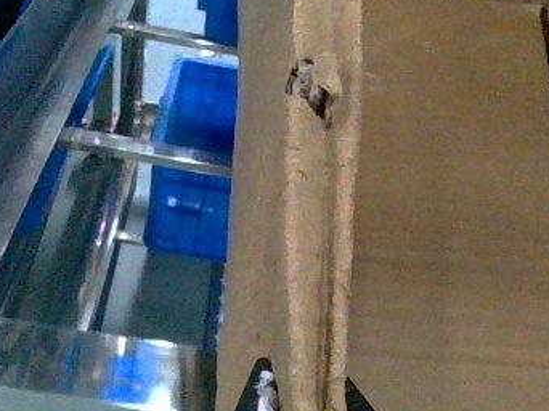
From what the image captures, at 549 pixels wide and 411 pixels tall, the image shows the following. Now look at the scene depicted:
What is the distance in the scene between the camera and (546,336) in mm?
285

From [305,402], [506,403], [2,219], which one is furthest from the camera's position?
[2,219]

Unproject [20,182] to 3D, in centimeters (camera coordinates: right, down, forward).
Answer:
(-17.3, -1.6, 43.2)

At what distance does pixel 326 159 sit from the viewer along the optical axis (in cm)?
7.9

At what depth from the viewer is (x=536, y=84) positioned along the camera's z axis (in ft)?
1.105

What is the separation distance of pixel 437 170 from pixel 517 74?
0.073 m

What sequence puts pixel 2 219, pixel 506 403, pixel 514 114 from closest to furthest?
pixel 506 403, pixel 514 114, pixel 2 219

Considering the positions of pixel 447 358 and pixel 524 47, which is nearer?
pixel 447 358

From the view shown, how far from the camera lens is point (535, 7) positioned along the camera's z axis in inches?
13.89

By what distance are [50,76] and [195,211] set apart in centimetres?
36.6

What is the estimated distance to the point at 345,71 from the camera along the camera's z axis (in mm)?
83

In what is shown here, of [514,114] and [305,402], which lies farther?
[514,114]

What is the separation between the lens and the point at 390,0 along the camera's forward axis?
0.345 m

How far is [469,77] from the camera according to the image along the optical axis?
0.333 meters

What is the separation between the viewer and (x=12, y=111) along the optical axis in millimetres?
483

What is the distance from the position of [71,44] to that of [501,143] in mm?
440

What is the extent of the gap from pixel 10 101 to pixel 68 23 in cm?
18.2

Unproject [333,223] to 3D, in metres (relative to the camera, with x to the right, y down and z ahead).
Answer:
(0.007, 0.002, 0.078)

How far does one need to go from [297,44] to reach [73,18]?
624mm

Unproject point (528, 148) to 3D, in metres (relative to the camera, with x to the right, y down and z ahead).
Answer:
(0.122, -0.027, 0.322)

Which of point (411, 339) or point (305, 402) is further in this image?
point (411, 339)

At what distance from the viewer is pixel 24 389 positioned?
0.305m
